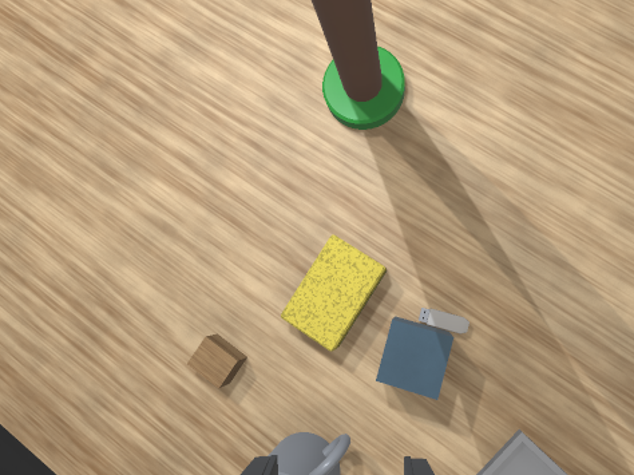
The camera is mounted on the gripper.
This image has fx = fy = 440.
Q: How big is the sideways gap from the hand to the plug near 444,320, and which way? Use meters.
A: right 0.082 m
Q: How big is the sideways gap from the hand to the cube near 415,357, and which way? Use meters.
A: right 0.048 m
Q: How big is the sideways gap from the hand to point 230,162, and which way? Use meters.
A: left 0.155 m
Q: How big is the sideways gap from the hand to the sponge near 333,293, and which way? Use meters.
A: left 0.030 m
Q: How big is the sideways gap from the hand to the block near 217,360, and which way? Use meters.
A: left 0.152 m
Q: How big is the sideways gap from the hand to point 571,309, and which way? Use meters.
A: right 0.209 m
